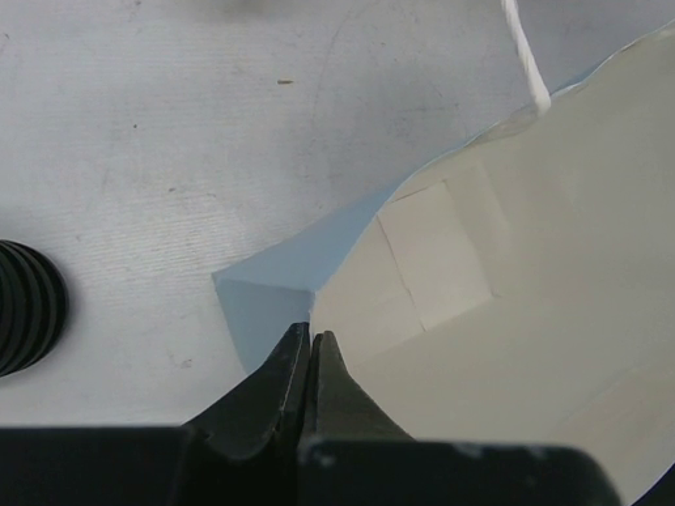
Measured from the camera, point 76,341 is 36.0 centimeters away.
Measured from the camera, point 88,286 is 36.6 centimeters away.
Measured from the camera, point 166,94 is 39.3 centimeters away.
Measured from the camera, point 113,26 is 38.9 centimeters away.
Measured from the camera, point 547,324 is 26.0 centimeters away.
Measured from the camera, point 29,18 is 37.7 centimeters away.
